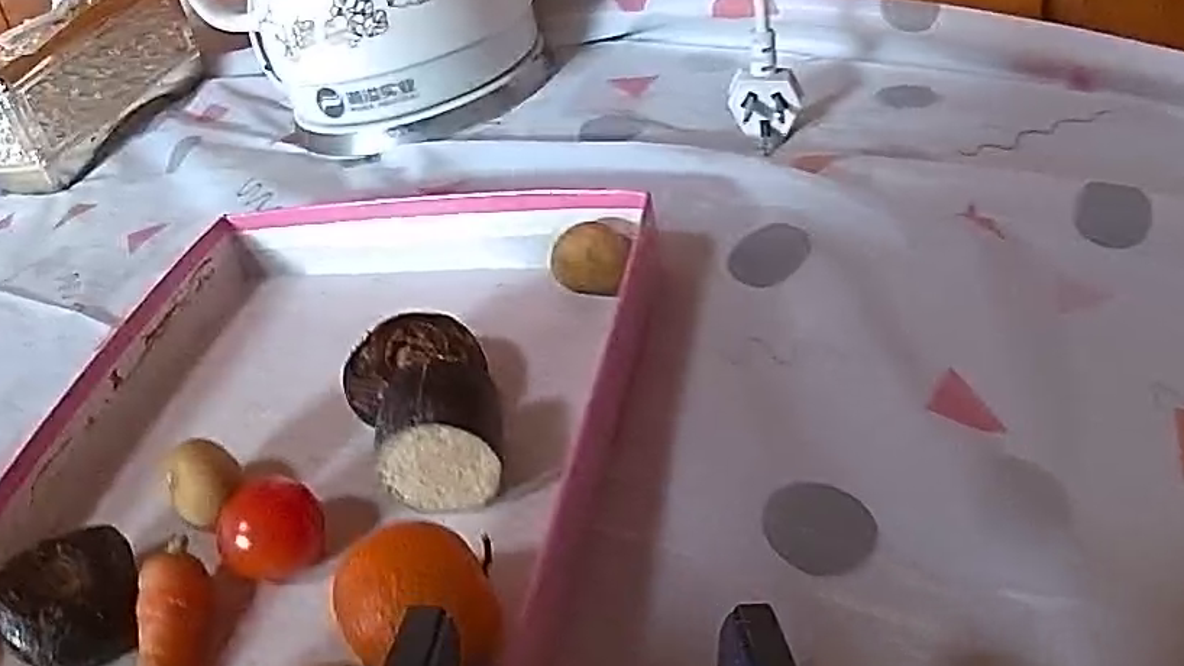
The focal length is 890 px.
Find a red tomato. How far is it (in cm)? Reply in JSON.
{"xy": [272, 526], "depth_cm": 22.4}
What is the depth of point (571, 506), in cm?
21.0
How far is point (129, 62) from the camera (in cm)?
54.4
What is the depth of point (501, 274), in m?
0.324
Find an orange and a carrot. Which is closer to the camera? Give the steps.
Orange: at (408, 565), depth ≈ 18.5 cm
Carrot: at (175, 591), depth ≈ 21.3 cm
Depths: 18.5 < 21.3
Closer to the camera: orange
